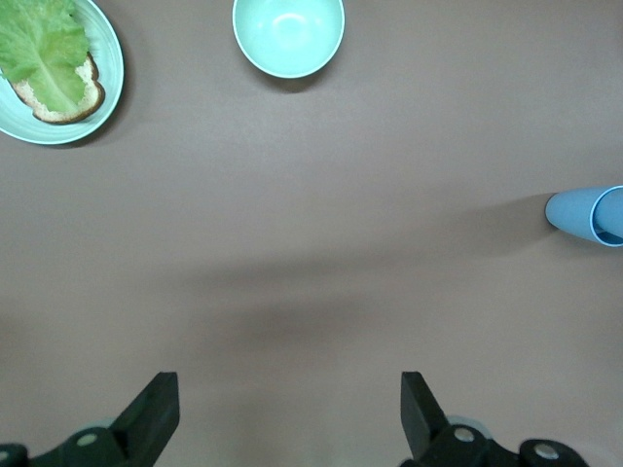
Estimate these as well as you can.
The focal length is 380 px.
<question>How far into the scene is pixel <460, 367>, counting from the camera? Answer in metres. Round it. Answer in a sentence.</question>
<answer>I'd say 0.60 metres.</answer>
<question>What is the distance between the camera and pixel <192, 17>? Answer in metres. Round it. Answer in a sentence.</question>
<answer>Its depth is about 0.49 metres.</answer>
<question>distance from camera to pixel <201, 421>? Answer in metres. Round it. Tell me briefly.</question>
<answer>About 0.58 metres.</answer>
